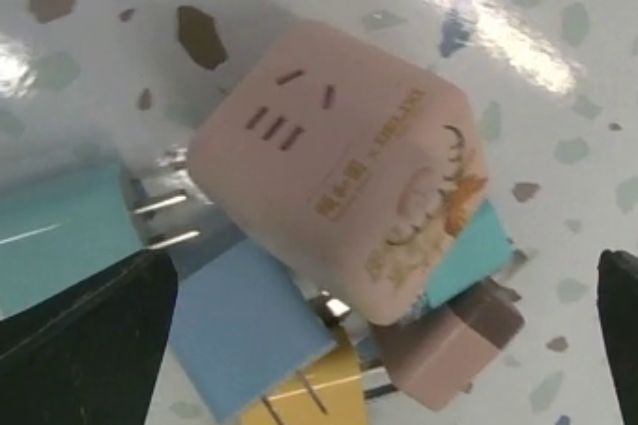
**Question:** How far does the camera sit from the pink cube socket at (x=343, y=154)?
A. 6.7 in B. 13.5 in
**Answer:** A

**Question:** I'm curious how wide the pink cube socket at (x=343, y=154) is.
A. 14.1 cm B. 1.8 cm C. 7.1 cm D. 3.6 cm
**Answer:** C

